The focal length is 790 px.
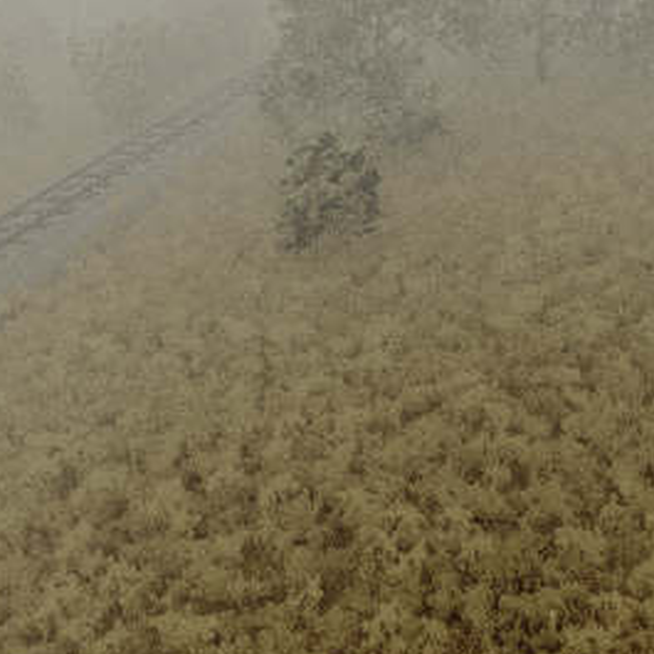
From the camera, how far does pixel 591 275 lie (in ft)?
52.8

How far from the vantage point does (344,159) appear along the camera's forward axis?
764 inches

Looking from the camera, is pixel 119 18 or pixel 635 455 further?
pixel 119 18

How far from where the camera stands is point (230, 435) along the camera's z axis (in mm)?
14002

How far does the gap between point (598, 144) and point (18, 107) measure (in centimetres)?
2461

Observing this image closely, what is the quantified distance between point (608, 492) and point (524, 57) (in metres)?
25.5

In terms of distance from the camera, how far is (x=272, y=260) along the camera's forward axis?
2011 centimetres

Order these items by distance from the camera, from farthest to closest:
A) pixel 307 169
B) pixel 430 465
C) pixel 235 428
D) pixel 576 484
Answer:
pixel 307 169 → pixel 235 428 → pixel 430 465 → pixel 576 484

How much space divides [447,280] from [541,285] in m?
2.45

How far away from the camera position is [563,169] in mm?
21037

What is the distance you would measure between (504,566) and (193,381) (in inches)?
307

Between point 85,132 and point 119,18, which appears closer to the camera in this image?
point 85,132

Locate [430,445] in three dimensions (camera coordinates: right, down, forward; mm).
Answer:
(1696, 1803, 12594)

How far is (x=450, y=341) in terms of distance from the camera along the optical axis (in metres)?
15.4

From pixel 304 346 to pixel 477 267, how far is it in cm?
414

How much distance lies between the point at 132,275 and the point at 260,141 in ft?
32.6

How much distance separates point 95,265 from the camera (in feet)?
73.4

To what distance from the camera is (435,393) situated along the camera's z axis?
14042 millimetres

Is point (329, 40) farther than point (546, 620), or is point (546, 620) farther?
point (329, 40)

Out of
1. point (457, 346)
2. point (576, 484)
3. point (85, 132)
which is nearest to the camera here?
point (576, 484)

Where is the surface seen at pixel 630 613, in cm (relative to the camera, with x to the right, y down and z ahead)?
(358, 330, 923)

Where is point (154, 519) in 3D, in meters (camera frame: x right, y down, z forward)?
(-2.52, 2.84, 13.03)
